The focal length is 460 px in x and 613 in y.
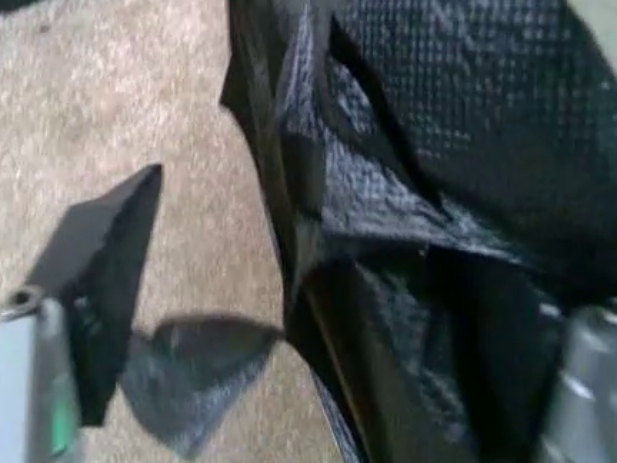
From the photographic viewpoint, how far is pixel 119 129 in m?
0.427

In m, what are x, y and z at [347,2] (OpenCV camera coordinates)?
(0.007, -0.032, 0.086)

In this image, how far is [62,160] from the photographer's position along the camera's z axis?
41.2 cm

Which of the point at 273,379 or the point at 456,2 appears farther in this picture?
the point at 273,379

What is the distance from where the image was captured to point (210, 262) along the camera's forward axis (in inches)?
15.66

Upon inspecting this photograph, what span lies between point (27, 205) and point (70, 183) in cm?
4.1

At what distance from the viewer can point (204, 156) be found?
0.427 metres

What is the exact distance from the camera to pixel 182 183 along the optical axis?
1.369ft

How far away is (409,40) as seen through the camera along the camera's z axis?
81mm

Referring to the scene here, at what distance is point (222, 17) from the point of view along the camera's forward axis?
473 millimetres

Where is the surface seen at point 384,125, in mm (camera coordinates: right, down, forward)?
(14, -15, 91)

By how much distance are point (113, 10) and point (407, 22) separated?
47.0cm

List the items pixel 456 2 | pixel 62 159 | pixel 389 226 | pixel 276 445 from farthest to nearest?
pixel 62 159, pixel 276 445, pixel 389 226, pixel 456 2

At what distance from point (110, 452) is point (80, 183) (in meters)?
0.183

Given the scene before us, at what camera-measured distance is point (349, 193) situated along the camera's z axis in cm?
9.7

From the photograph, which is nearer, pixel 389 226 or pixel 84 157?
pixel 389 226

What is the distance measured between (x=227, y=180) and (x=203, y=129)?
49 mm
